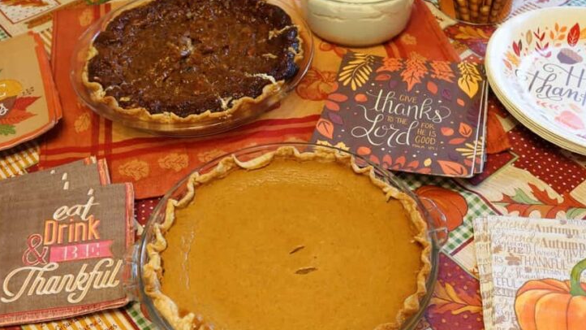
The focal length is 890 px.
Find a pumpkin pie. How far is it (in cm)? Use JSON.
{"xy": [287, 261], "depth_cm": 71.7}
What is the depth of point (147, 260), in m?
0.709
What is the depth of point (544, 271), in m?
0.712
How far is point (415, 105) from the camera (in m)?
0.857
